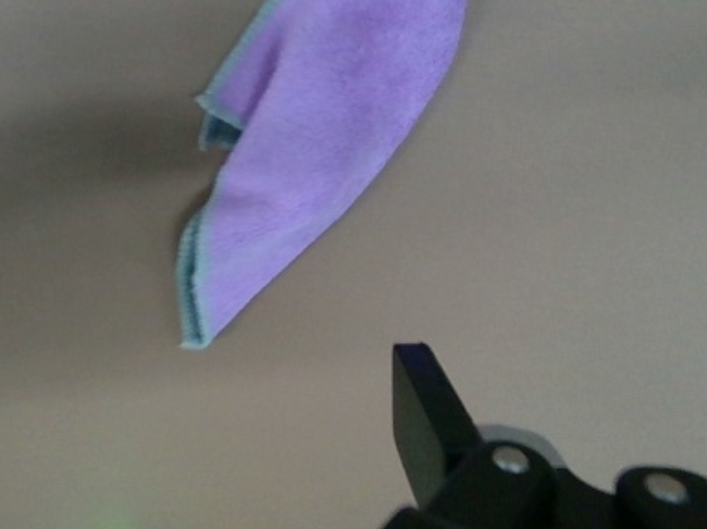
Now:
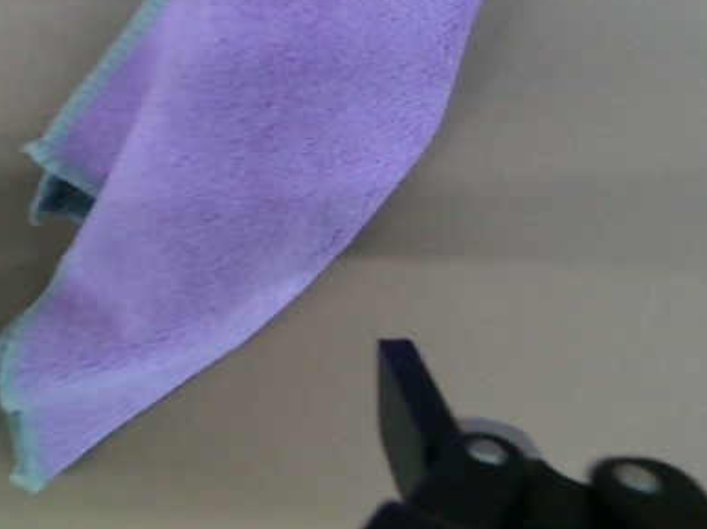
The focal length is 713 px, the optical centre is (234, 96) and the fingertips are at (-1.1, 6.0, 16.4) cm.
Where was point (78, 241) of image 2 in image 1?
[233, 157]
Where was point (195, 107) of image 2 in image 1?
[317, 53]
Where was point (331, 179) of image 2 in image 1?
[396, 91]
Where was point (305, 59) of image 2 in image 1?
[378, 18]
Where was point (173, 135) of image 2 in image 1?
[305, 72]
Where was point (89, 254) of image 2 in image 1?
[245, 161]
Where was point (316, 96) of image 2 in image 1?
[385, 39]
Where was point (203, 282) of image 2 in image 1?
[327, 162]
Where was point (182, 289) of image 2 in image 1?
[315, 169]
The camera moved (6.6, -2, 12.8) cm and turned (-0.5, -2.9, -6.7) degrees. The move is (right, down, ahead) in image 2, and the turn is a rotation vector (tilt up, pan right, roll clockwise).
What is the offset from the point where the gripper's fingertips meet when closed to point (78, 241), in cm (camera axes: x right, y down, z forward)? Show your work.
Match in image 1: (233, 157)
Lens distortion: small
Corrected for the turn = (233, 157) rotated by (0.5, 2.9, 6.7) degrees = (262, 152)
Disparity in x = 262 - 78 = 184 px
Pixels from centre = 262 - 234 = 28 px
Depth = (focal length * move right - pixels from centre * move ahead) / disparity = (713 * 6.6 - 28 * 12.8) / 184 = (4705.8 - 358.4) / 184 = 4347.4 / 184 = 23.6 cm
Right of the camera = (x - centre x) * depth / focal length = (78 - 234) * 23.6 / 713 = -5.2 cm
Down from the camera = (y - centre y) * depth / focal length = (241 - 96) * 23.6 / 713 = 4.8 cm
From the fingertips = (right, down, depth) - fingertips = (-5.2, 4.8, 23.6) - (-1.1, 6.0, 16.4) = (-4.1, -1.2, 7.2) cm
Between the fingers? no
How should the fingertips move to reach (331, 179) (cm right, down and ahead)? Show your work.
Match in image 1: (396, 91)
Lens distortion: small
Corrected for the turn = (396, 91) rotated by (0.5, 2.9, 6.7) degrees = (434, 106)
Disparity in x = 434 - 331 = 103 px
Pixels from centre = 434 - 234 = 200 px
Depth = (focal length * move right - pixels from centre * move ahead) / disparity = (713 * 6.6 - 200 * 12.8) / 103 = (4705.8 - 2560) / 103 = 2145.8 / 103 = 20.8 cm
Right of the camera = (x - centre x) * depth / focal length = (331 - 234) * 20.8 / 713 = 2.8 cm
Down from the camera = (y - centre y) * depth / focal length = (179 - 96) * 20.8 / 713 = 2.4 cm
From the fingertips = (right, down, depth) - fingertips = (2.8, 2.4, 20.8) - (-1.1, 6.0, 16.4) = (3.9, -3.6, 4.4) cm
Between the fingers? no
